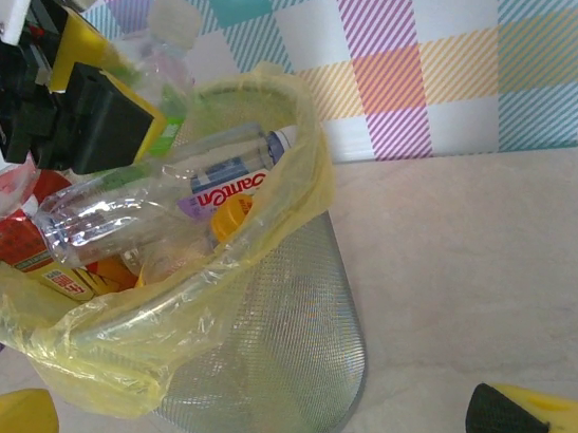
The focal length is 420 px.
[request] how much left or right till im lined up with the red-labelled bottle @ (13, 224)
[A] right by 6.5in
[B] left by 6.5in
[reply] [B] left by 6.5in
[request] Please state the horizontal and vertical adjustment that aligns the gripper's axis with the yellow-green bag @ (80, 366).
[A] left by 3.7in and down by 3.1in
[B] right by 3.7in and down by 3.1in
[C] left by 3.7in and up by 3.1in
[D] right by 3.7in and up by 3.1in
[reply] [A] left by 3.7in and down by 3.1in
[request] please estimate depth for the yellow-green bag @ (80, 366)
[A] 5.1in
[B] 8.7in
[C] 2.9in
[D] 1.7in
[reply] [B] 8.7in
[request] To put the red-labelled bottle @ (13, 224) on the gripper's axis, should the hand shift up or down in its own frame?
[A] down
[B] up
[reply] [A] down
